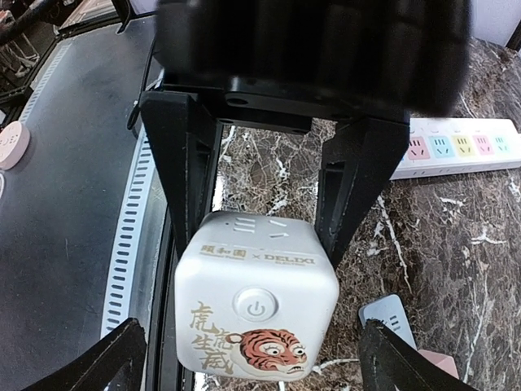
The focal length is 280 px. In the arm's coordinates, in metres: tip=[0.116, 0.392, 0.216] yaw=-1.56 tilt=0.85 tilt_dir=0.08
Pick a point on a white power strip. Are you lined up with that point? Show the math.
White power strip: pixel (457, 146)
Spot straight below the gripper: (254, 338)
Gap right in the picture ~ 0.264 m
Gap up in the picture ~ 0.195 m
Picture right, in the arm's axes = (cos(yaw), sin(yaw)) = (cos(-1.56), sin(-1.56)) = (0.011, -1.000)
Picture up, in the arm's axes = (-sin(yaw), cos(yaw)) = (1.000, 0.011)
Move = gap right * picture right + gap up * picture up = 0.264 * (0.011, -1.000) + 0.195 * (1.000, 0.011) = (0.198, -0.262) m
New position = tip + move = (0.116, 0.392) + (0.198, -0.262) = (0.314, 0.130) m
Length of the move = sqrt(0.198**2 + (-0.262)**2) = 0.328 m
Lined up (within 0.02 m)? 0.328 >= 0.02, so no
